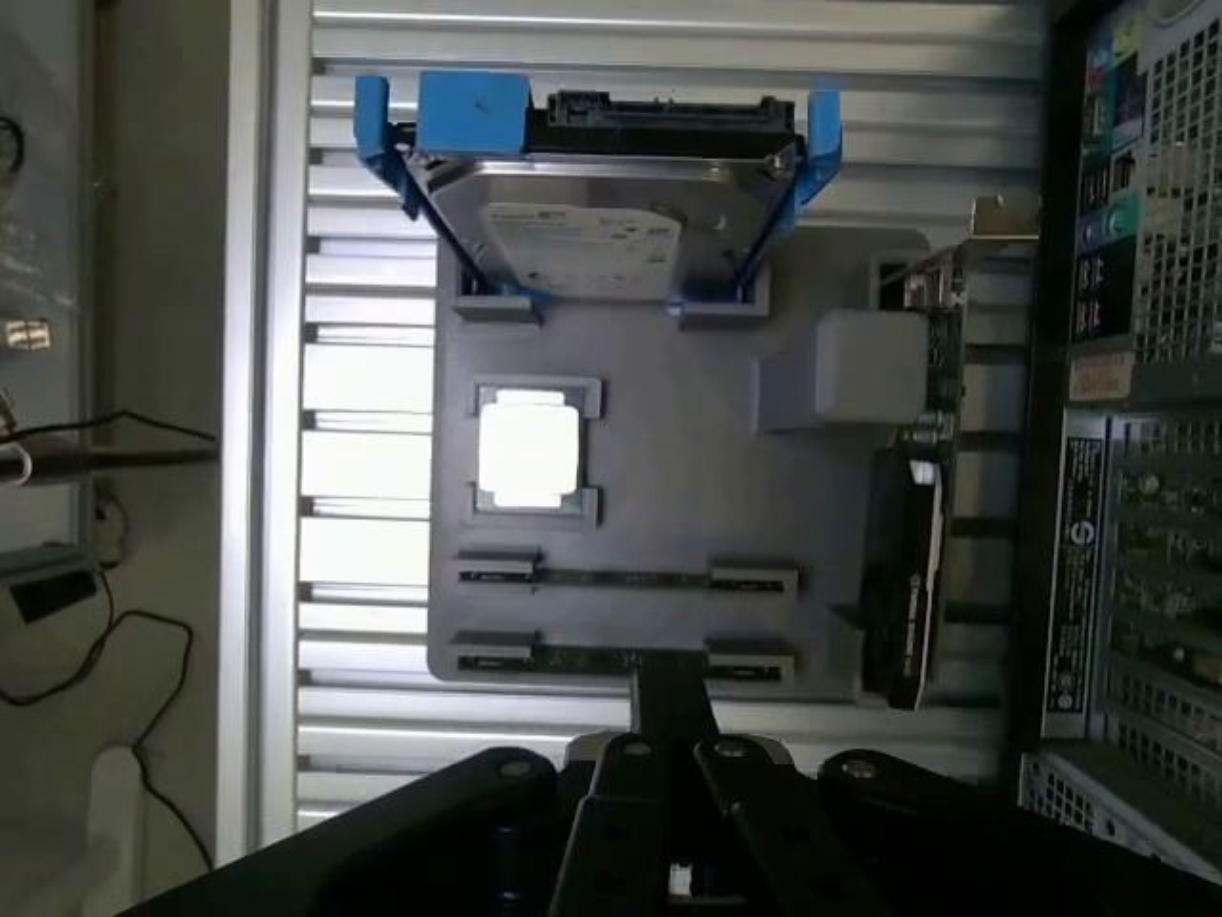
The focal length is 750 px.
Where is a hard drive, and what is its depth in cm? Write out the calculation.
Pixel: (587, 195)
Endpoints: (384, 180), (803, 204)
Size in pixels = √((803 - 384)² + (204 - 180)²) = 420 px
Physical size ≈ 11.2 cm
Distance from the camera = focal length · physical size / size in pixels = 750 · 11.2 / 420 = 20.0 cm
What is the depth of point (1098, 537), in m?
0.32
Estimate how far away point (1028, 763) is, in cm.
32.9
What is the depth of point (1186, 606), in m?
0.27
